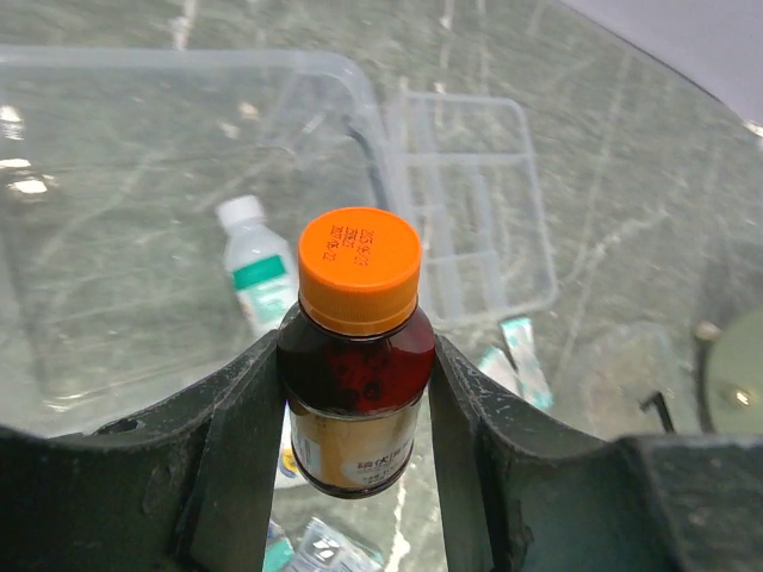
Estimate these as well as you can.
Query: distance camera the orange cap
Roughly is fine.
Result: Somewhere near 11 centimeters.
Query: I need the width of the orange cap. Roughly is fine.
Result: Approximately 3 centimeters.
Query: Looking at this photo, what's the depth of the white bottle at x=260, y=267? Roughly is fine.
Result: About 30 centimeters from the camera.
